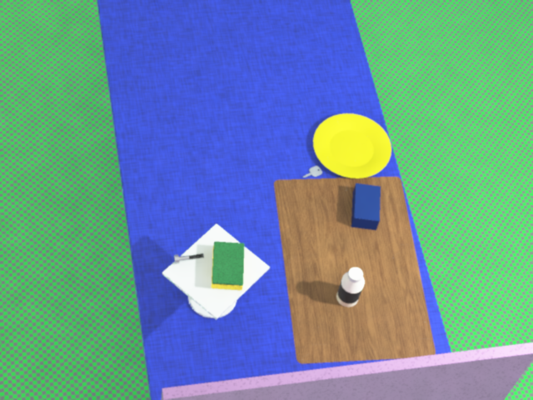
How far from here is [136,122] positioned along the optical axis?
8.792 ft

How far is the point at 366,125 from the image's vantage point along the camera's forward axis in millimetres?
2732

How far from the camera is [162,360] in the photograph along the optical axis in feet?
7.746

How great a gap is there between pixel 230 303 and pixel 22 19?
1955 mm

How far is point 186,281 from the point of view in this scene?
2.331 metres

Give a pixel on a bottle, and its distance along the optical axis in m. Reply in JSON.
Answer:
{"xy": [351, 287], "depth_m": 2.411}

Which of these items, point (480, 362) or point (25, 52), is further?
point (25, 52)

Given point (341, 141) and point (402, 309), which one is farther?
point (341, 141)

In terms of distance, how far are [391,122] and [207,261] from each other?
162.7cm

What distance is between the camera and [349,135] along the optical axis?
8.925 feet

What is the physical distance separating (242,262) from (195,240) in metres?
0.219

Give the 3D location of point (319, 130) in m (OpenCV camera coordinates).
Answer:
(0.125, -0.164, 2.705)

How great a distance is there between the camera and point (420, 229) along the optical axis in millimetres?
3628

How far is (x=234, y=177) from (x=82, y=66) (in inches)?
54.39

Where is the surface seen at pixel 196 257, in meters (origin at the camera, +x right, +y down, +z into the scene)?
(-0.143, 0.119, 2.351)

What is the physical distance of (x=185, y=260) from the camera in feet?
7.702

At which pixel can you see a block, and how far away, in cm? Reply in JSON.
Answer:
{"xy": [366, 207], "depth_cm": 257.1}

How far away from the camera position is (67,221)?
11.498 feet
